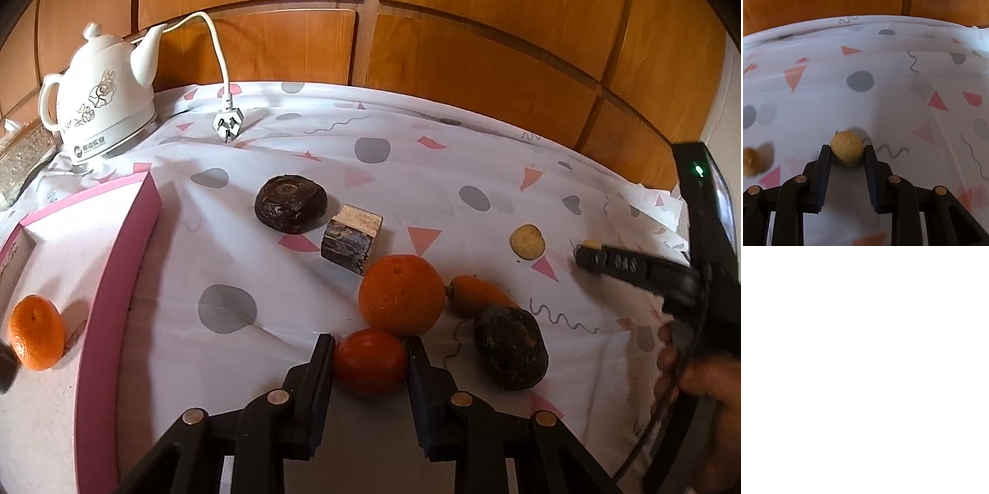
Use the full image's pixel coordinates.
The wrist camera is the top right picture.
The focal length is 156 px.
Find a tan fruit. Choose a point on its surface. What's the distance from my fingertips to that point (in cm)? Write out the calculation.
Where the fingertips would meet: at (848, 150), depth ≈ 12.9 cm
Tan fruit: at (847, 149), depth ≈ 10.9 cm
Ahead = object depth - fingertip depth = 10.9 - 12.9 = -2.0 cm
Right of the fingertips ≈ -0.1 cm
Down from the fingertips ≈ -0.7 cm
Distance = sqrt(ahead^2 + right^2 + down^2) = sqrt((-2.0)^2 + (-0.1)^2 + (-0.7)^2) = 2.1 cm
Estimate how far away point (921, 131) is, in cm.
13.5
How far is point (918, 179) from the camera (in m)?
0.107
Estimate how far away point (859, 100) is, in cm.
15.9
